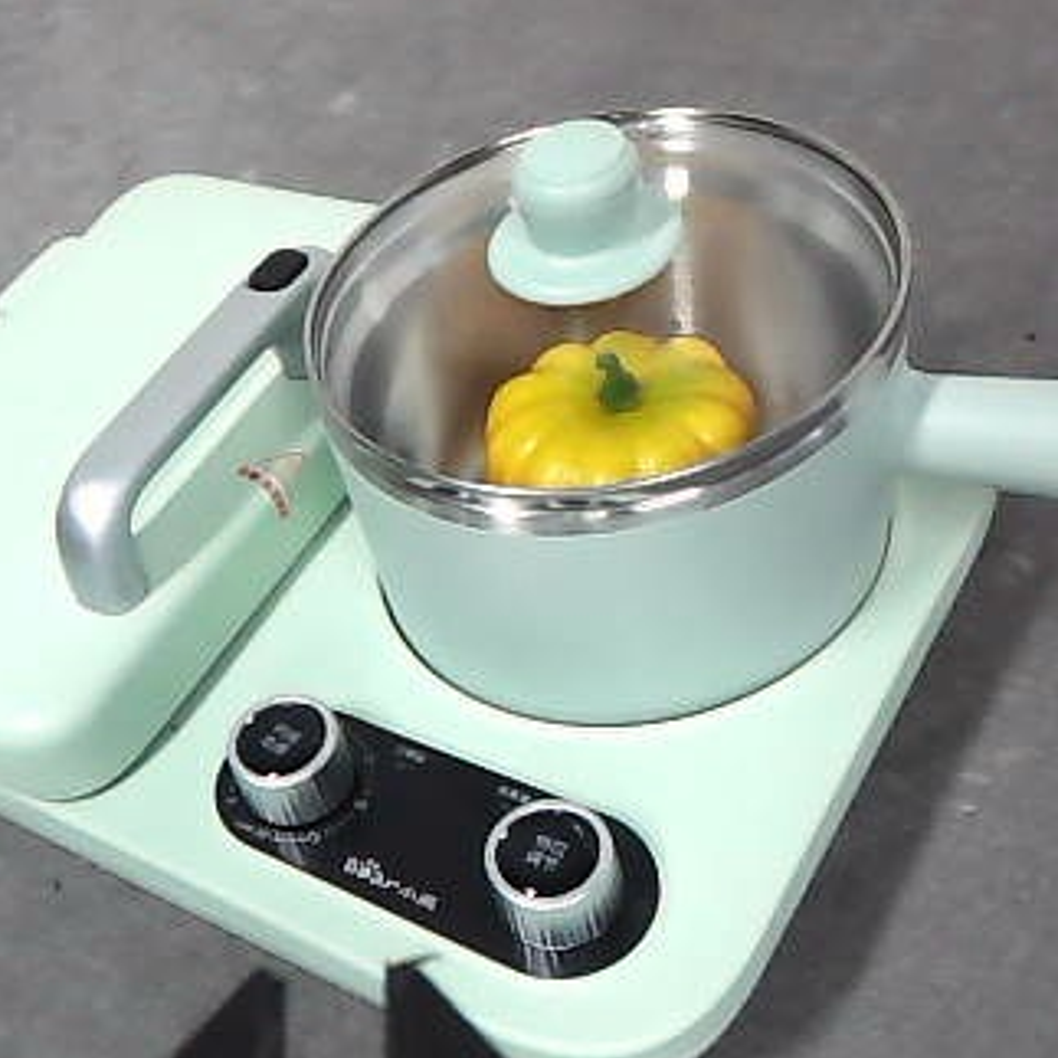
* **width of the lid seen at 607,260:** 10 cm.
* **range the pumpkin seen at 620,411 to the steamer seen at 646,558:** 7 cm.
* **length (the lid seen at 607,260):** 15 cm.
